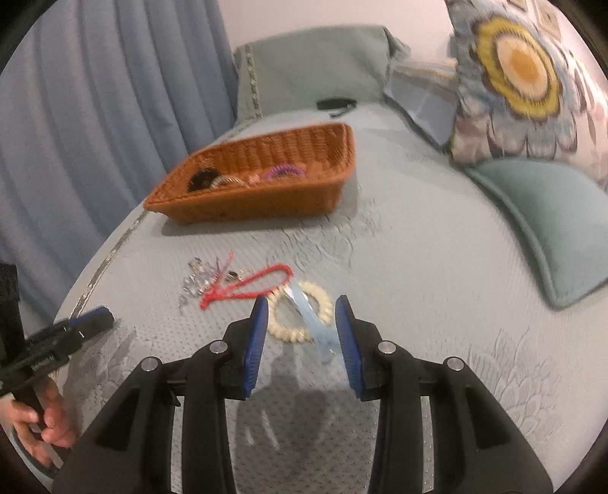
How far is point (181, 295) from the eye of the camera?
0.217 metres

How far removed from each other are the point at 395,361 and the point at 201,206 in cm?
26.3

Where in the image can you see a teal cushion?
(550,228)

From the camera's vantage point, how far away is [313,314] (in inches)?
6.91

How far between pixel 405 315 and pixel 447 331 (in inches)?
1.48

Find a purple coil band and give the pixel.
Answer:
(285, 171)

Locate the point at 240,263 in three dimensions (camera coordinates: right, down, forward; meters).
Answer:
(-0.065, 0.017, 0.235)

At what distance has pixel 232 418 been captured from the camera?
0.407ft

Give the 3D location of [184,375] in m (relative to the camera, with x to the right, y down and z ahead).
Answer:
(-0.042, 0.045, 0.065)

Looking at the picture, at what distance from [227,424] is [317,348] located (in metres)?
0.087

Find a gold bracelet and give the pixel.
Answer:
[228, 179]

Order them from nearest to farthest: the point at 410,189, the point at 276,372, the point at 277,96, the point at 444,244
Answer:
the point at 276,372
the point at 444,244
the point at 410,189
the point at 277,96

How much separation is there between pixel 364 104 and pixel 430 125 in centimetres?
54.8

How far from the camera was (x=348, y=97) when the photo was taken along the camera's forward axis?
36.26 inches

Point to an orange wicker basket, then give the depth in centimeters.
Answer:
(246, 200), 24.6 centimeters

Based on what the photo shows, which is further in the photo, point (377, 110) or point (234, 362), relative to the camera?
point (377, 110)

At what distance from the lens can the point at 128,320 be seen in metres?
0.202

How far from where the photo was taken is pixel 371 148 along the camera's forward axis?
1.362 feet

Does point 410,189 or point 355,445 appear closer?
point 355,445

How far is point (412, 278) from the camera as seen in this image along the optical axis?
7.32 inches

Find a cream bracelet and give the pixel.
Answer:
[300,315]

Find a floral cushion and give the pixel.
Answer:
(524,76)

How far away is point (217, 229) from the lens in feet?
0.954
